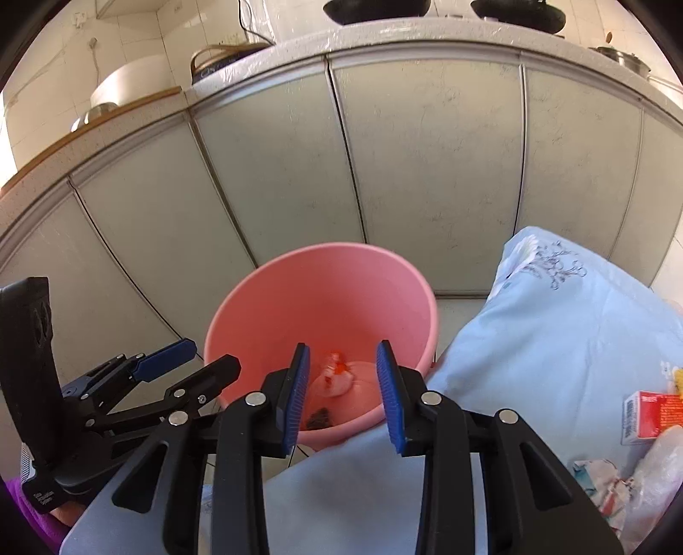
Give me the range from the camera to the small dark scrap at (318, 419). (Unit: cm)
approximately 33.8 cm
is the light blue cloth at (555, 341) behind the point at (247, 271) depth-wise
no
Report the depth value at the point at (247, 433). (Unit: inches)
approximately 2.4 in
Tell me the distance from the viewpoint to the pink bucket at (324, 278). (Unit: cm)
approximately 32.7 cm
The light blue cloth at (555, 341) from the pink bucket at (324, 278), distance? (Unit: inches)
approximately 10.5 in
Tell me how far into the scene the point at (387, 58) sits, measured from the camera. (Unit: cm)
approximately 35.7 cm
